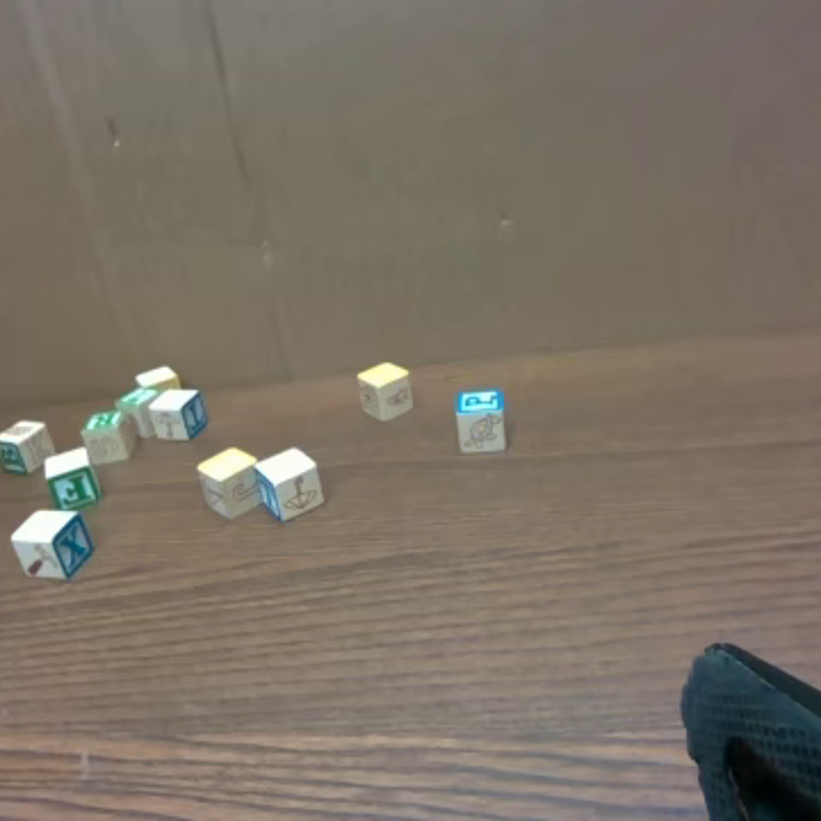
<question>Along the approach axis only, how far from the fingertips to the small letter cube at 226,475 in millimeters?</question>
<answer>332 mm</answer>
<question>left/right distance from the fingertips to the small letter cube at 226,475
Answer in millimeters.</question>
<answer>69 mm left</answer>
